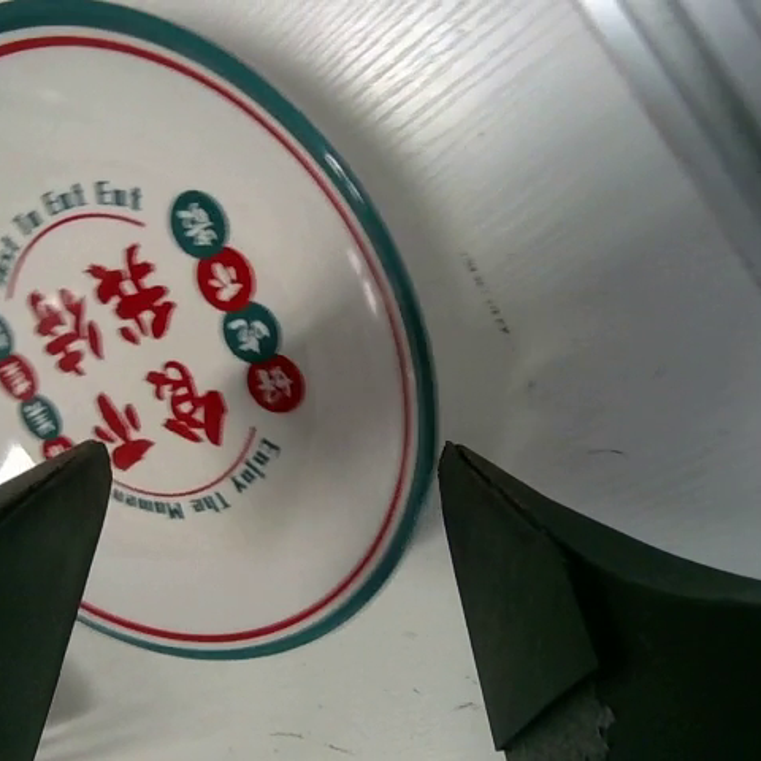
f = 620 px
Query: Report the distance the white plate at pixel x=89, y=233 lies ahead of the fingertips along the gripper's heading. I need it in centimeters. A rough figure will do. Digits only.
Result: 8
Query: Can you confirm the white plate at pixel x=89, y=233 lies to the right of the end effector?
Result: Nope.
